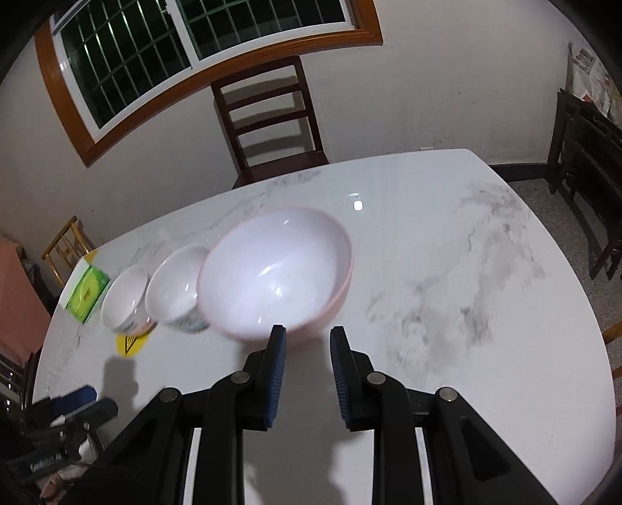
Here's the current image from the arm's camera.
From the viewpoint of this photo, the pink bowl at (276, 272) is 28 cm away.
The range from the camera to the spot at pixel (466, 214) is 29 cm.
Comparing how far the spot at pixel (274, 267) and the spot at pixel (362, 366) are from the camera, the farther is the spot at pixel (274, 267).
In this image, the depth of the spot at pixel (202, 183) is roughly 103 cm.
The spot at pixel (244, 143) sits 92 cm from the camera.
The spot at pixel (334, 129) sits 91 cm from the camera.
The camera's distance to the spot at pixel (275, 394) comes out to 8 cm.
